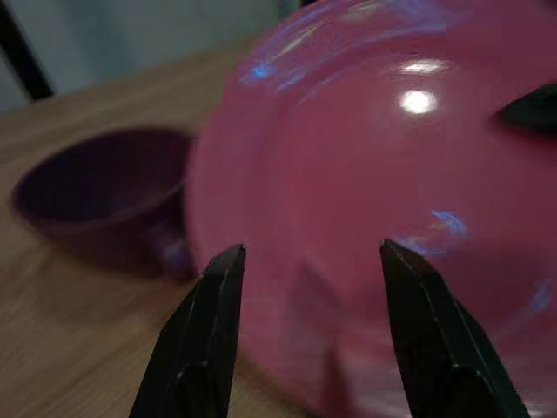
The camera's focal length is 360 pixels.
From the camera's viewpoint, the farther of point (215, 230) and point (307, 61) is point (307, 61).
Seen from the camera, point (131, 303) lies at a depth of 0.190 meters.
From the viewpoint of this photo, point (308, 243) is 0.156 meters away.
